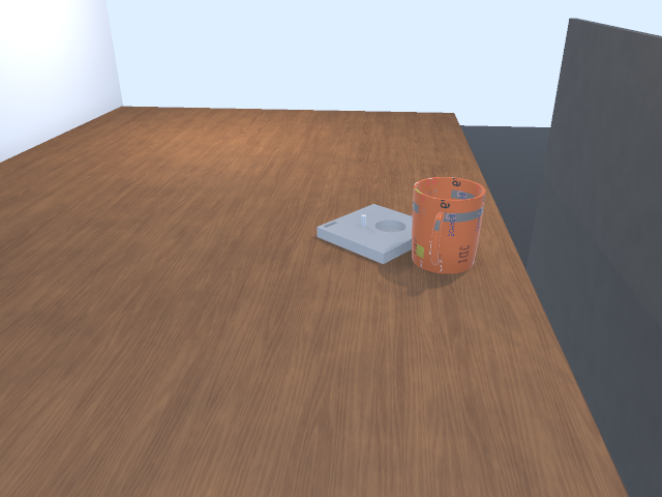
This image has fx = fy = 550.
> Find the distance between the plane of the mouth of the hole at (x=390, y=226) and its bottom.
about 1 cm
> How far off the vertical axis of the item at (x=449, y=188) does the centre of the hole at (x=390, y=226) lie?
about 11 cm
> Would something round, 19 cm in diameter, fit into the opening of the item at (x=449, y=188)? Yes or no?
no
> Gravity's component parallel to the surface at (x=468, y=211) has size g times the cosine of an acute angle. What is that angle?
about 0°
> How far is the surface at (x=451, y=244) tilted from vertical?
about 2°
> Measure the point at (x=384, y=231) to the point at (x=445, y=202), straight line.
about 18 cm
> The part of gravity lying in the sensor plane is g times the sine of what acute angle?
about 64°
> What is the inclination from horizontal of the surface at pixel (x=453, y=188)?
about 90°
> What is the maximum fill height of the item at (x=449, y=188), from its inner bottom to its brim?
about 11 cm
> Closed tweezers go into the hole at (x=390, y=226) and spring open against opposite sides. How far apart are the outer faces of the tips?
about 5 cm
